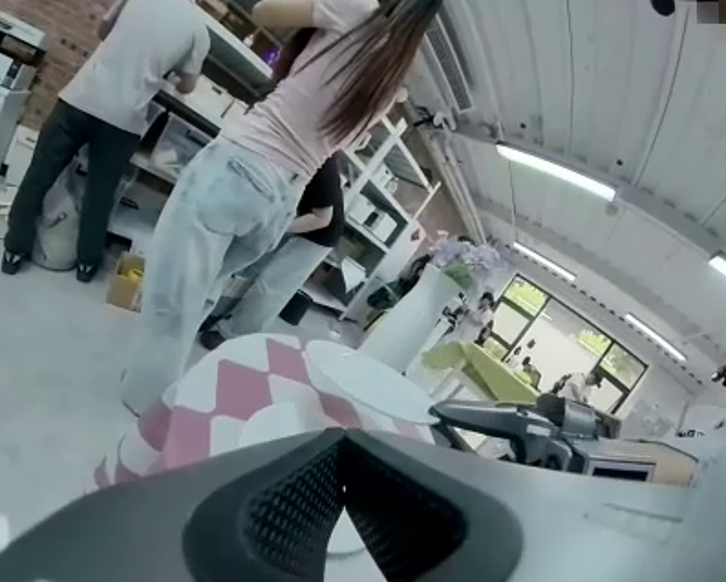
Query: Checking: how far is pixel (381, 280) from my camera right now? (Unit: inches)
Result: around 132.1 in
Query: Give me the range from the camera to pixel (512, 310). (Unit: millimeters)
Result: around 4671 mm
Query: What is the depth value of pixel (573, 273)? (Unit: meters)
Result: around 3.920 m
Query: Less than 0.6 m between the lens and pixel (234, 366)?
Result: yep
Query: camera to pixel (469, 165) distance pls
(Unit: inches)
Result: around 152.9 in
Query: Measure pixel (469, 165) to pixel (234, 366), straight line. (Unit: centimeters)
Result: around 446.2 cm
